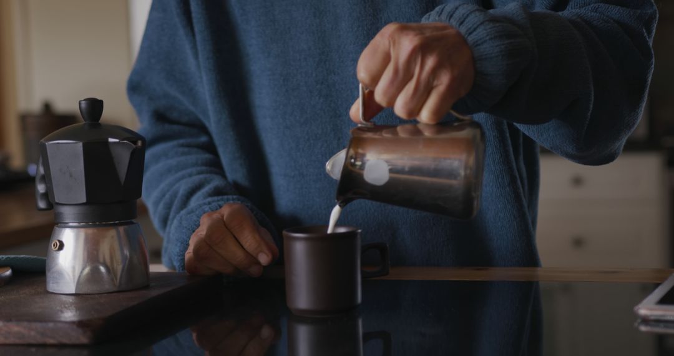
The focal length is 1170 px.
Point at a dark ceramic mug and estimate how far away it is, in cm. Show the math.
Pixel: (326, 268)
Opposite edges: (286, 290), (384, 243)
Size in the image = sqrt((384 - 286)^2 + (290 - 243)^2) = 109 px
Physical size: about 10.2 cm
Distance from the camera = focal length * physical size / size in the image = 1170 * 10.2 / 109 = 109.5 cm
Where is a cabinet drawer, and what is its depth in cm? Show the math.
Pixel: (601, 237)
Opposite edges: (537, 236), (663, 238)
Size in the image = sqrt((663 - 537)^2 + (238 - 236)^2) = 126 px
Physical size: about 33.1 cm
Distance from the camera = focal length * physical size / size in the image = 1170 * 33.1 / 126 = 307.4 cm
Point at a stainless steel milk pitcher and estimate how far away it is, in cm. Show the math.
Pixel: (413, 167)
Opposite edges: (327, 163), (483, 168)
Size in the image = sqrt((483 - 327)^2 + (168 - 163)^2) = 156 px
Physical size: about 13.7 cm
Distance from the camera = focal length * physical size / size in the image = 1170 * 13.7 / 156 = 102.8 cm
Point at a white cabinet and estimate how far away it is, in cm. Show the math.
Pixel: (603, 212)
Opposite edges: (538, 218), (666, 208)
Size in the image = sqrt((666 - 538)^2 + (218 - 208)^2) = 128 px
Physical size: about 33.3 cm
Distance from the camera = focal length * physical size / size in the image = 1170 * 33.3 / 128 = 304.4 cm
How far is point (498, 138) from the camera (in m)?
1.309
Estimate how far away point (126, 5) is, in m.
3.046
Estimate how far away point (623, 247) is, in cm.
304.2
